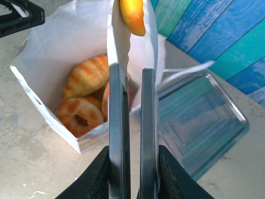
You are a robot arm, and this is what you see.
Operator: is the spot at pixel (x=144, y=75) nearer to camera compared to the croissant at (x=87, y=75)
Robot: Yes.
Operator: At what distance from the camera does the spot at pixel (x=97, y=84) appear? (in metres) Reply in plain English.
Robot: The camera is separated from the spot at pixel (x=97, y=84) by 0.321 metres.
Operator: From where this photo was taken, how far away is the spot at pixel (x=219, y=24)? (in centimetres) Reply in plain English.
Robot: The distance from the camera to the spot at pixel (x=219, y=24) is 50.0 centimetres.
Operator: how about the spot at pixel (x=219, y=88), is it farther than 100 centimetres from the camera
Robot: No.
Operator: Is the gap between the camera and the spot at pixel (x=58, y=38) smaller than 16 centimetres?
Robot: No.
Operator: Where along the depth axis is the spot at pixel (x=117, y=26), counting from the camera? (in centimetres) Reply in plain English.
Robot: The spot at pixel (x=117, y=26) lies at roughly 11.2 centimetres from the camera.
